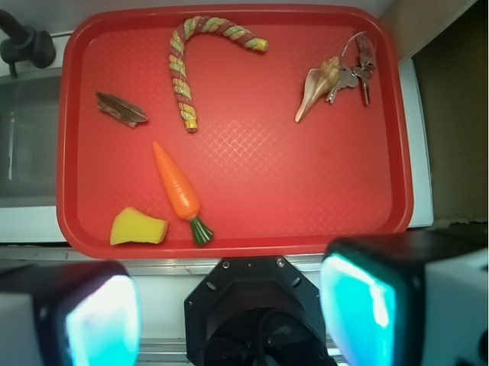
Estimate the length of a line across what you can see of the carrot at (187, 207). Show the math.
Physical size ≈ 12.1 cm
Edge pixels: (160, 145), (203, 244)
Size in pixels = √((203 - 160)² + (244 - 145)²) = 108 px
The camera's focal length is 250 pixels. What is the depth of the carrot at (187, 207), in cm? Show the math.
Distance from the camera = focal length · physical size / size in pixels = 250 · 12.1 / 108 = 28.0 cm
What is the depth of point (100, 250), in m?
0.271
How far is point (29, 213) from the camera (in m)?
0.283
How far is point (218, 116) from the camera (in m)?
0.290
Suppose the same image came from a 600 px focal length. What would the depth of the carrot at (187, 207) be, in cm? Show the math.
Distance from the camera = focal length · physical size / size in pixels = 600 · 12.1 / 108 = 67.2 cm
